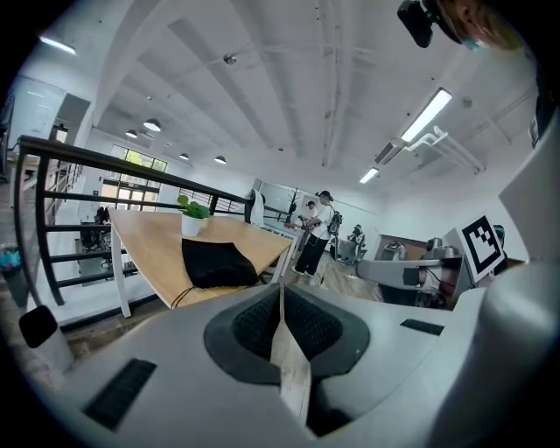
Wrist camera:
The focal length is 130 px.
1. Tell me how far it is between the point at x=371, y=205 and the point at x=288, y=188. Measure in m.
roughly 3.61 metres
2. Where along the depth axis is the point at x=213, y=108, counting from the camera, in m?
roughly 3.41 metres
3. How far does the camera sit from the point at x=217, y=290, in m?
roughly 0.31 metres
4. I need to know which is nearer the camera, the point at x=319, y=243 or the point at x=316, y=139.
the point at x=319, y=243
